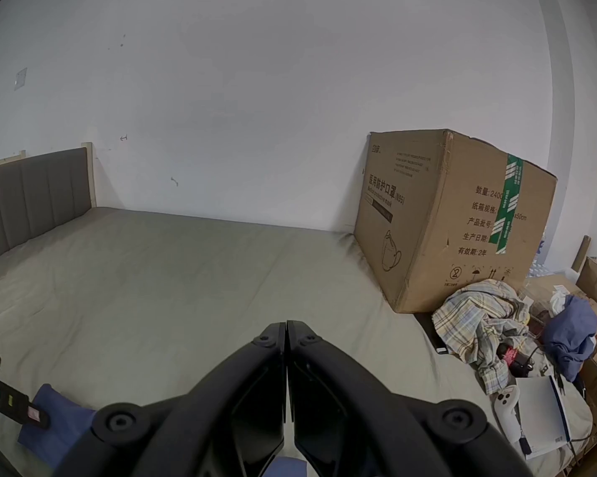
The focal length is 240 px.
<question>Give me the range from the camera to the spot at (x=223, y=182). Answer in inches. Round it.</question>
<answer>approximately 42 in</answer>
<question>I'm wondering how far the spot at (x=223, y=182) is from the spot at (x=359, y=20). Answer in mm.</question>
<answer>approximately 1028 mm</answer>
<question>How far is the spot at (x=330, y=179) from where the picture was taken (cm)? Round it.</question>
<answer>approximately 108 cm</answer>
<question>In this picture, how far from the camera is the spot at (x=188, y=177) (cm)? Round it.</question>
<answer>approximately 106 cm</answer>
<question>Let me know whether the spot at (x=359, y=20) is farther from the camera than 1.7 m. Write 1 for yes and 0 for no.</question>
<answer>0</answer>
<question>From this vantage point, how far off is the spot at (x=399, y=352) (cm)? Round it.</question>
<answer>approximately 48 cm</answer>
